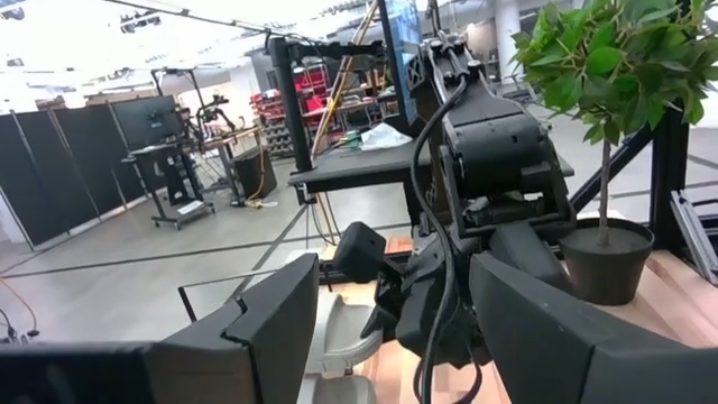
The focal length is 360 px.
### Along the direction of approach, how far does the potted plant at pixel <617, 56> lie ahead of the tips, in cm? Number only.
32.2

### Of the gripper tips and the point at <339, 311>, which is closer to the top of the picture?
the gripper tips

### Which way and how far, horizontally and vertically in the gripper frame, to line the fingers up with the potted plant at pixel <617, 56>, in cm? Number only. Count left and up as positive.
-26.3, 7.4

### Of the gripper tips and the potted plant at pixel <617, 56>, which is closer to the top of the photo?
the potted plant at pixel <617, 56>

